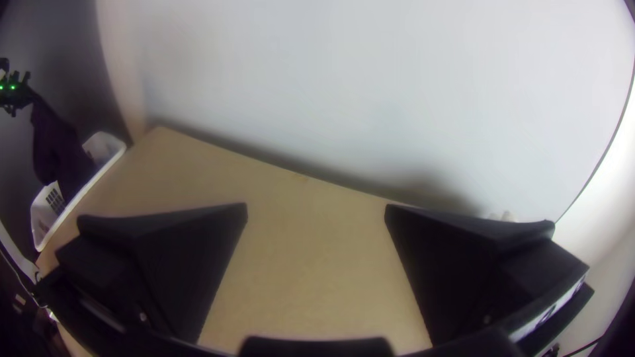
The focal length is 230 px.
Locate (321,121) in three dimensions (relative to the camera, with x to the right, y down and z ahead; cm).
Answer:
(1.0, -8.0, 59.4)

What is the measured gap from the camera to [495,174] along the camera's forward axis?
1.568 feet

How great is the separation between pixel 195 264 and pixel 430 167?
0.598m

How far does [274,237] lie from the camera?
0.414 m

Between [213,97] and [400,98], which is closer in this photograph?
[400,98]

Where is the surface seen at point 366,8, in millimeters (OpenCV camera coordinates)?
(98, -289, 384)

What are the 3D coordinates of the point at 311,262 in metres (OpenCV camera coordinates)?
(-0.013, 0.201, 0.376)

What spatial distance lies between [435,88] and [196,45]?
68.2cm

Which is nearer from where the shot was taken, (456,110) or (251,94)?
(456,110)

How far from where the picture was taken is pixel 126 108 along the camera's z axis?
1064mm

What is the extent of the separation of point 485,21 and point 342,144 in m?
0.474

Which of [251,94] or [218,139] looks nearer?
[251,94]

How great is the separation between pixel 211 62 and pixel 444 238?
71.9 centimetres

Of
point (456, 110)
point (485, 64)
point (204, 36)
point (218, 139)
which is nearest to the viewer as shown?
point (485, 64)

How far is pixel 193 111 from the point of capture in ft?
2.534

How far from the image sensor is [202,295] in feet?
0.203

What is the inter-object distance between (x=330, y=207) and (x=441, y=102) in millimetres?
338

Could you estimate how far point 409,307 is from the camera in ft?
0.994

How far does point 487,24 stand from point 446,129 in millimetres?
267

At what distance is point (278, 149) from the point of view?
716 millimetres

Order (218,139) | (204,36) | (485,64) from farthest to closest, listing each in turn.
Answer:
(218,139) > (204,36) > (485,64)

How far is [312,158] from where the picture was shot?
0.683 m

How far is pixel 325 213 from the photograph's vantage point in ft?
1.524
